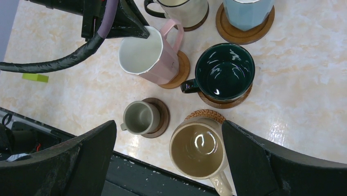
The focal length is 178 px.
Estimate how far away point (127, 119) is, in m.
0.36
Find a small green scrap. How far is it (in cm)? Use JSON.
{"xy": [35, 78], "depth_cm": 49.3}
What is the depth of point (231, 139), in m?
0.13
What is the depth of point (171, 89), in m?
0.39
